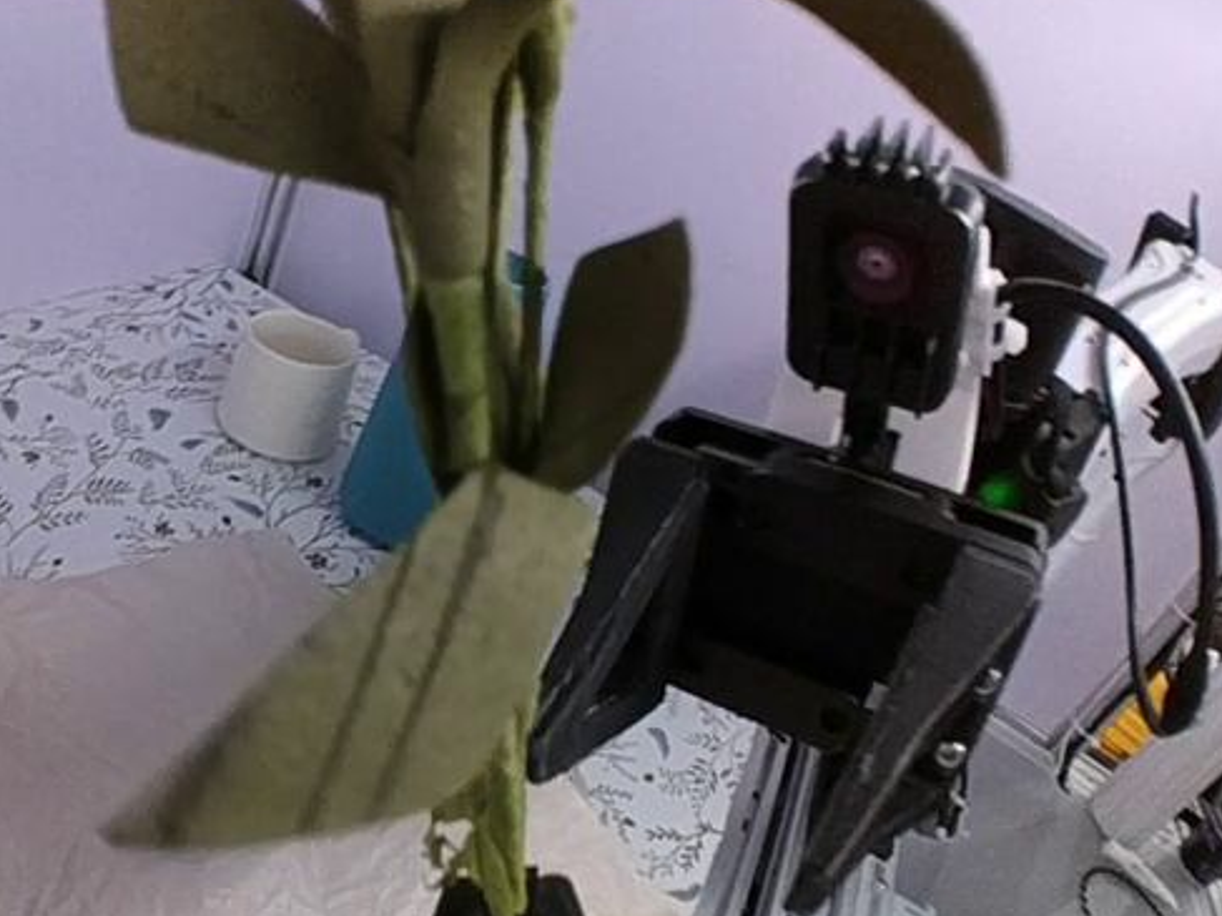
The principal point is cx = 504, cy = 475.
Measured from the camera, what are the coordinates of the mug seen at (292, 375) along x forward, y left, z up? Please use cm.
(60.5, 15.4, 7.3)
